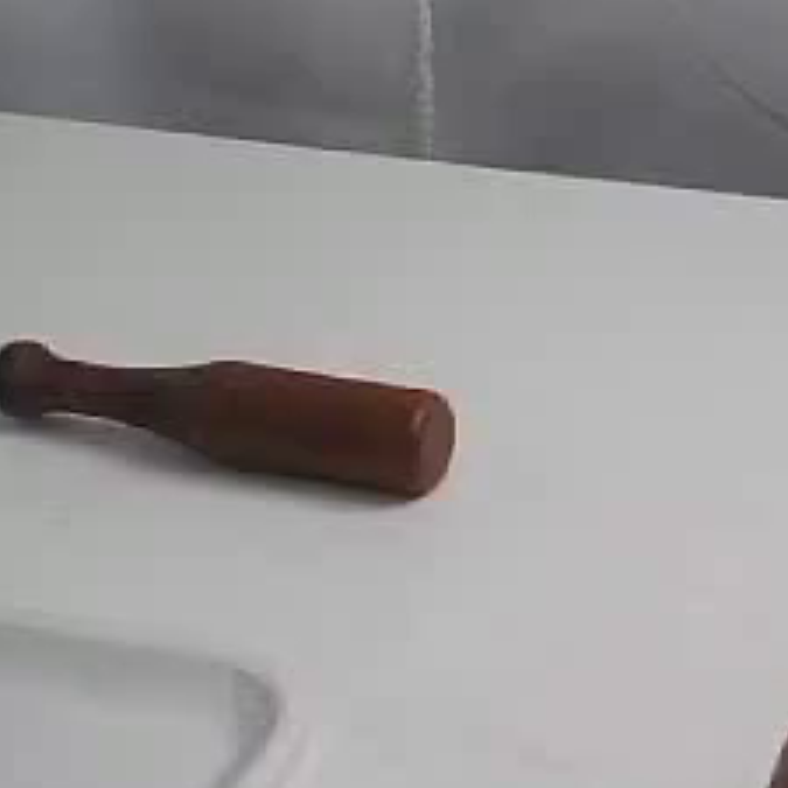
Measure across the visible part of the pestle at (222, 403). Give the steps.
Actual size ≈ 3.1 cm
Opposite edges: (212, 463), (229, 363)
Apparent size = √((229 − 212)² + (463 − 363)²) = 101 px
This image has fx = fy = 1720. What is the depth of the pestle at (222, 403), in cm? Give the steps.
Depth = focal length × actual size / apparent size = 1720 × 3.1 / 101 = 52.8 cm
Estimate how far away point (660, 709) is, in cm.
43.0
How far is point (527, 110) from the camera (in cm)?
81.7
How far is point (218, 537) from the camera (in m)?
0.494
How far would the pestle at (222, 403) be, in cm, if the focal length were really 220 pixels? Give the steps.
Depth = focal length × actual size / apparent size = 220 × 3.1 / 101 = 6.8 cm
